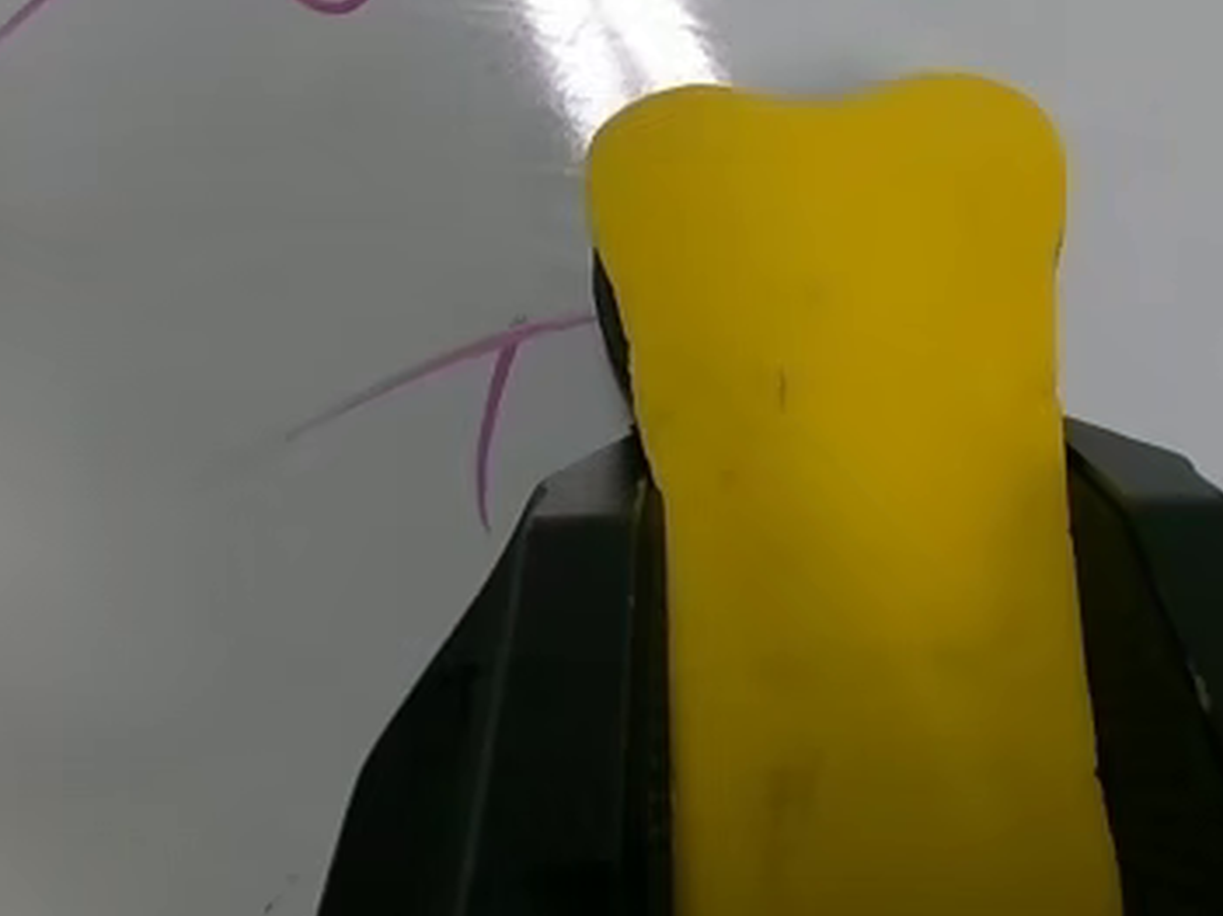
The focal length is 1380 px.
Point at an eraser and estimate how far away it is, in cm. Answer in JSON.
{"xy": [855, 572], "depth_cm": 8.0}
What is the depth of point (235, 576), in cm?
11.2
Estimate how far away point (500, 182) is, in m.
0.123
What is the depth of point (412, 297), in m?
0.120
